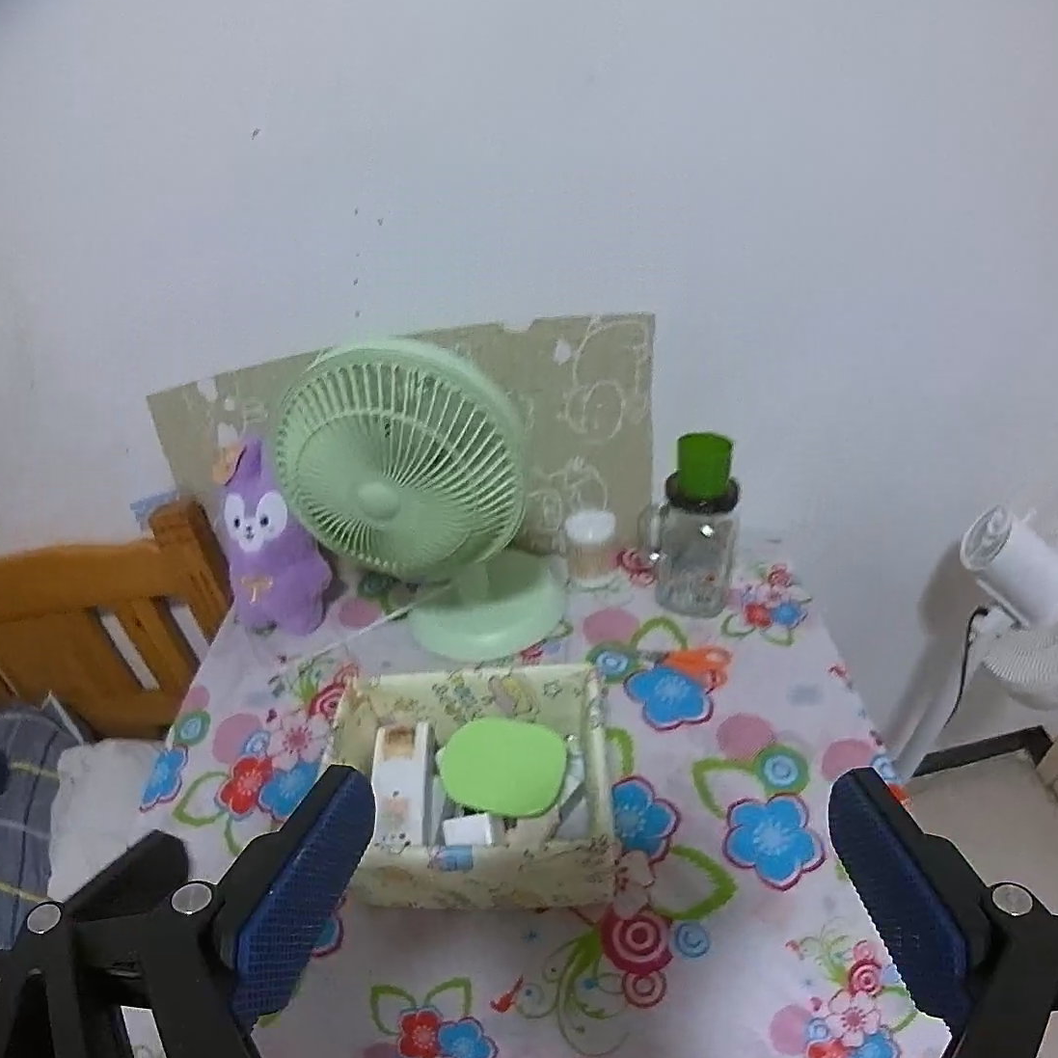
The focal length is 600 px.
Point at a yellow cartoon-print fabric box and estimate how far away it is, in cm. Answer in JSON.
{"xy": [564, 698], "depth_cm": 45.2}
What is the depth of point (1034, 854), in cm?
103.1
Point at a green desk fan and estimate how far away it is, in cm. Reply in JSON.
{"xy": [398, 446], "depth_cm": 38.4}
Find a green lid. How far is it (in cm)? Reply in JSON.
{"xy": [703, 463], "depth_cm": 51.8}
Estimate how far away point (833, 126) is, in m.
0.418
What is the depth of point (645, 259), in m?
0.516
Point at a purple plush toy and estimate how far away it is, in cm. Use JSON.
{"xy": [280, 577], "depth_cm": 58.3}
